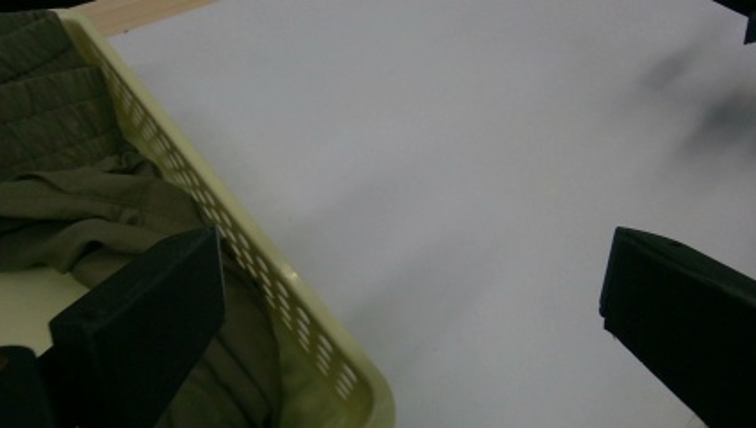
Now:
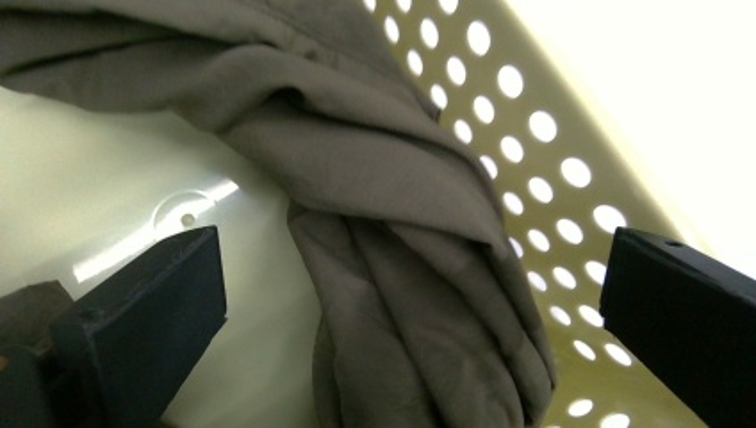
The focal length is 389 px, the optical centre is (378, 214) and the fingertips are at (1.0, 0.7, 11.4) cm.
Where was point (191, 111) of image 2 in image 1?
[55, 263]
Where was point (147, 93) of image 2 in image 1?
[25, 256]
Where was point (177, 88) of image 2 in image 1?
[40, 250]
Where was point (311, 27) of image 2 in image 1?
[134, 202]
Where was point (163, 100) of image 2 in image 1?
[36, 259]
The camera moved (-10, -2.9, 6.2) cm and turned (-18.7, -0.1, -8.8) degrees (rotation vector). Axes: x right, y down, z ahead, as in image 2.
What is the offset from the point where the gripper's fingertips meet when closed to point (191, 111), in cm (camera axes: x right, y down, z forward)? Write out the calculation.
Match in image 1: (55, 263)
Lens distortion: small
Without the rotation = (55, 263) rotated by (18.7, 0.1, 8.8) degrees = (51, 83)
Parallax in x = 51 - 191 = -140 px
Pixels from centre = 51 - 378 = -327 px
Depth = (focal length × move right - pixels from centre × move ahead) / parallax = (389 × (-10) - (-327) × 6.2) / (-140) = (-3890 - (-2027.4)) / (-140) = -1862.6 / (-140) = 13.3 cm
Right of the camera = (x - centre x) × depth / focal length = (191 - 378) × 13.3 / 389 = -6.4 cm
Down from the camera = (y - centre y) × depth / focal length = (111 - 214) × 13.3 / 389 = -3.5 cm
Offset = (right, down, depth) - fingertips = (-6.4, -3.5, 13.3) - (1.0, 0.7, 11.4) = (-7.4, -4.2, 1.9) cm
Is that point where the fingertips would close? no
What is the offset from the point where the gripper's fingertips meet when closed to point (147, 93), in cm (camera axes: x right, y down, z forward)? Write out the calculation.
Match in image 1: (25, 256)
Lens distortion: small
Without the rotation = (25, 256) rotated by (18.7, 0.1, 8.8) degrees = (19, 70)
Parallax in x = 19 - 147 = -128 px
Pixels from centre = 19 - 378 = -359 px
Depth = (focal length × move right - pixels from centre × move ahead) / parallax = (389 × (-10) - (-359) × 6.2) / (-128) = (-3890 - (-2225.8)) / (-128) = -1664.2 / (-128) = 13.0 cm
Right of the camera = (x - centre x) × depth / focal length = (147 - 378) × 13.0 / 389 = -7.7 cm
Down from the camera = (y - centre y) × depth / focal length = (93 - 214) × 13.0 / 389 = -4.0 cm
Offset = (right, down, depth) - fingertips = (-7.7, -4.0, 13.0) - (1.0, 0.7, 11.4) = (-8.7, -4.7, 1.6) cm
Is that point where the fingertips would close? no
